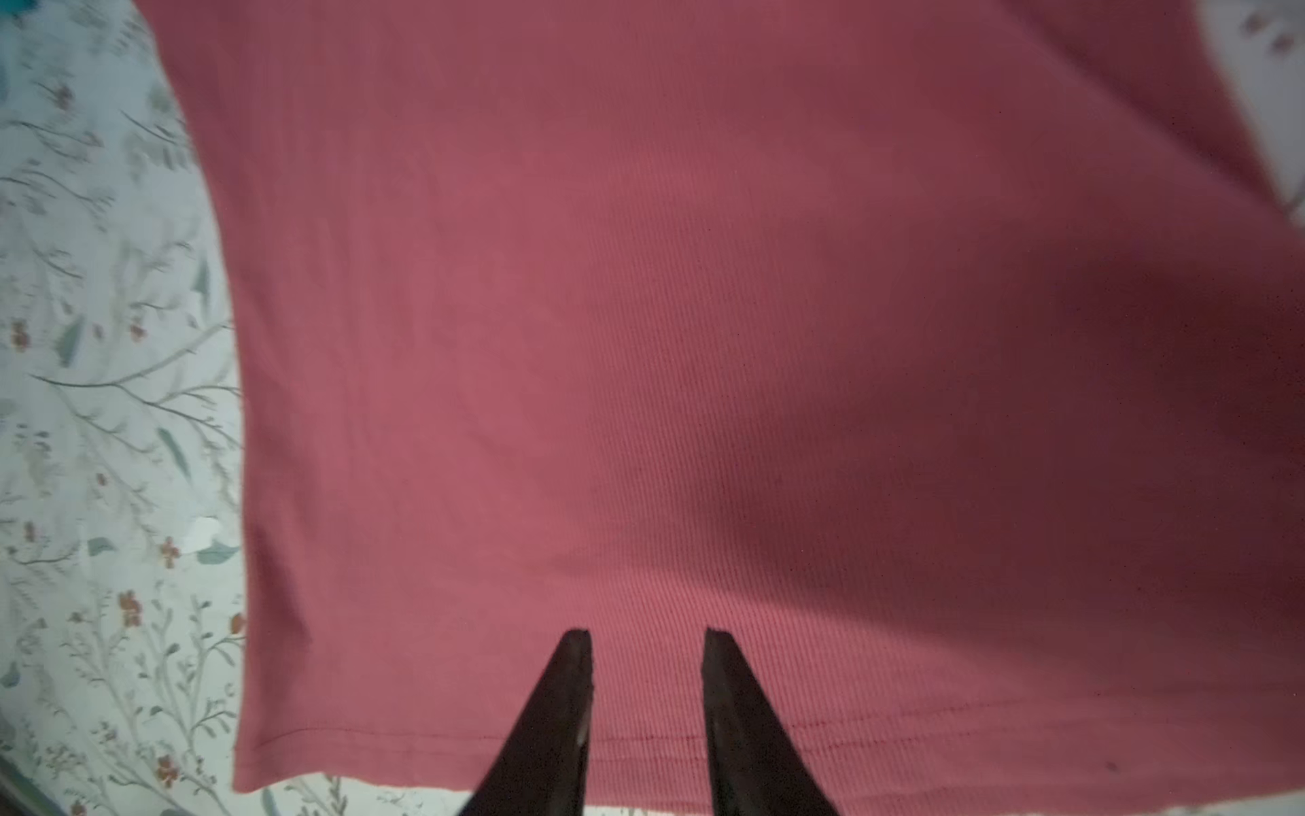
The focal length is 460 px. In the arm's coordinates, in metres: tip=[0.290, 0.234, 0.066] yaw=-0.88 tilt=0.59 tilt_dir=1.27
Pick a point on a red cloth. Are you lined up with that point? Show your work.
Red cloth: pixel (790, 324)
Going straight down, the gripper lands at: (697, 575)
Error right in the image ≈ 0.028 m
Error up in the image ≈ 0.070 m
Image right, in the arm's axes = (cos(yaw), sin(yaw)) = (cos(-0.88), sin(-0.88)) = (0.637, -0.771)
Image up, in the arm's axes = (-sin(yaw), cos(yaw)) = (0.771, 0.637)
Move = error right × image right + error up × image up = 0.028 × (0.637, -0.771) + 0.070 × (0.771, 0.637) = (0.072, 0.023) m
New position = tip + move = (0.290, 0.234) + (0.072, 0.023) = (0.362, 0.257) m
Distance to move = √(0.072² + 0.023²) = 0.076 m
Lined up (within 0.02 m)? 0.076 ≥ 0.02, so no
